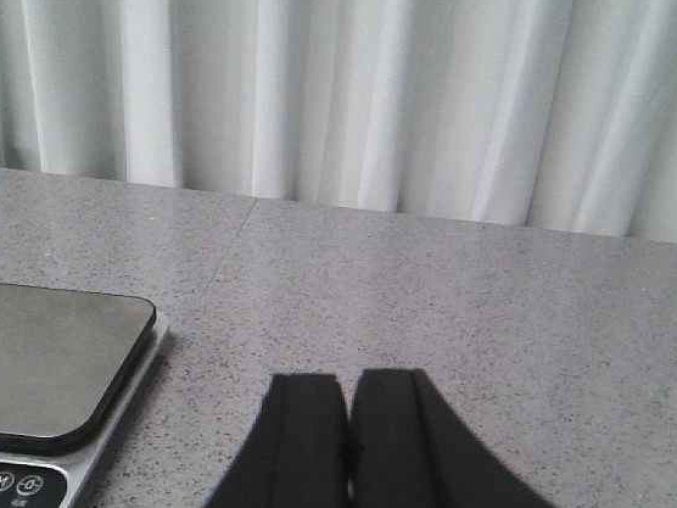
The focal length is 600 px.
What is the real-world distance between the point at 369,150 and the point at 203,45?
0.221 metres

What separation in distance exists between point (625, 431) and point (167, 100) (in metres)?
0.560

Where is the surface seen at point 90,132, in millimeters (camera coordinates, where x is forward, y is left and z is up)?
(734, 302, 148)

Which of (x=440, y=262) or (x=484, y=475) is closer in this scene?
(x=484, y=475)

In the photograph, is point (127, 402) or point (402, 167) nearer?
point (127, 402)

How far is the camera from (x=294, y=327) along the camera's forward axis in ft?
1.601

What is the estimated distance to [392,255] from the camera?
0.625m

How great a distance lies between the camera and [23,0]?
644 millimetres

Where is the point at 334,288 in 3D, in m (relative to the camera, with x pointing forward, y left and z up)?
(0.551, 0.004, -0.031)

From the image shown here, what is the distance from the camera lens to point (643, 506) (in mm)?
354

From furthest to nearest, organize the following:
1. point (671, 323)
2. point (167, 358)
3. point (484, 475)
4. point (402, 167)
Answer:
1. point (402, 167)
2. point (671, 323)
3. point (167, 358)
4. point (484, 475)

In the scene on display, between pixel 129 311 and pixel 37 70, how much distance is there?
1.346 feet

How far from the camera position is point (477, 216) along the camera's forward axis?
0.734m

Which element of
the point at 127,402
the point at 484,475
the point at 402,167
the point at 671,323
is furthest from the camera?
the point at 402,167

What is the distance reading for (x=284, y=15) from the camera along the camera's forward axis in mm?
640

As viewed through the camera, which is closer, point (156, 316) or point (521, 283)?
point (156, 316)

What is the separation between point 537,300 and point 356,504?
519mm

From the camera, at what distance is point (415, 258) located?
2.039ft

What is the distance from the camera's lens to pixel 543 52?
2.130 ft

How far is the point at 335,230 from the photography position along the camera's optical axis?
666mm

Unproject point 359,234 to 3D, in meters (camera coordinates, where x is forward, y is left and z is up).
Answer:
(0.666, -0.024, 0.022)

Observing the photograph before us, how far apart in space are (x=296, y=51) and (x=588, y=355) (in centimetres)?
43.0

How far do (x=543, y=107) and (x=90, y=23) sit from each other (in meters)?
0.519
